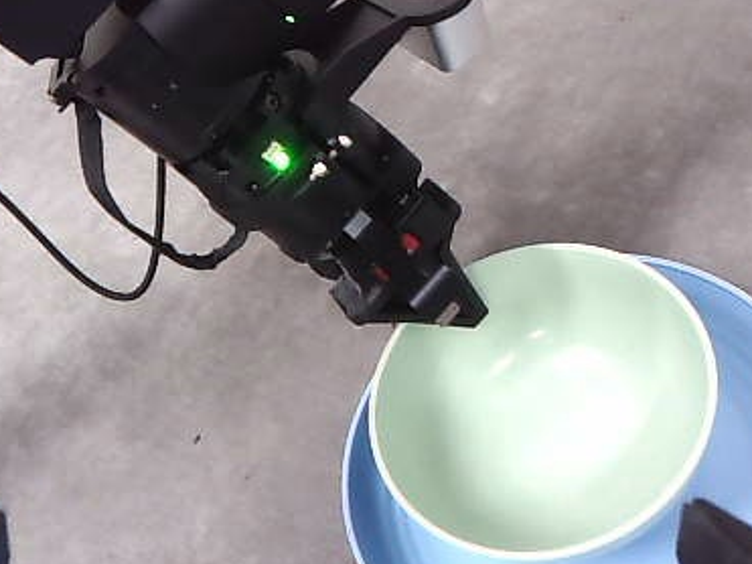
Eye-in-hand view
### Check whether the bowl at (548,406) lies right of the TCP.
Yes.

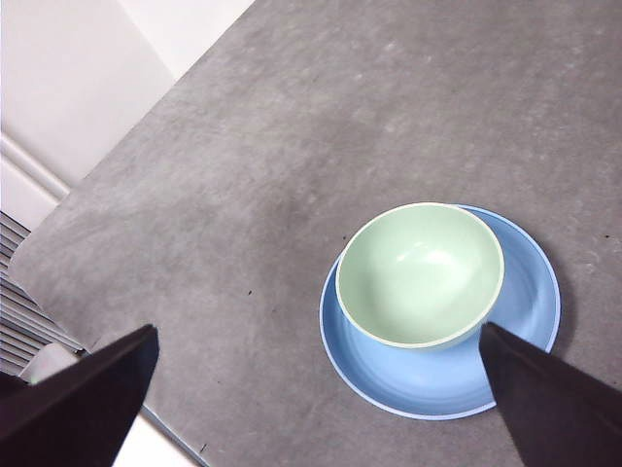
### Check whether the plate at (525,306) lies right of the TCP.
Yes.

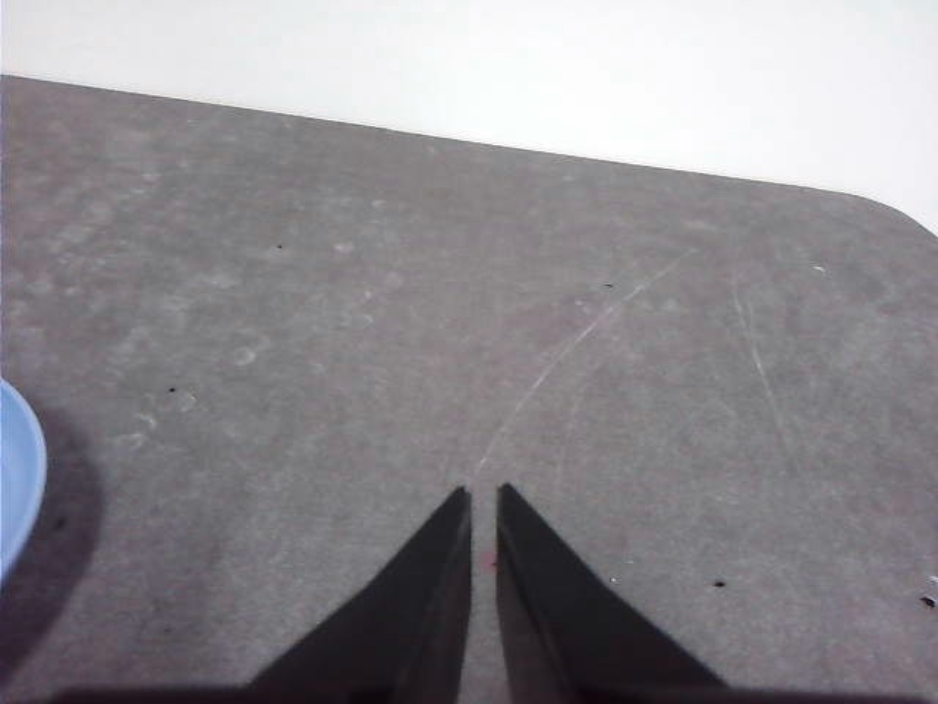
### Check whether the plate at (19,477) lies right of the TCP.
No.

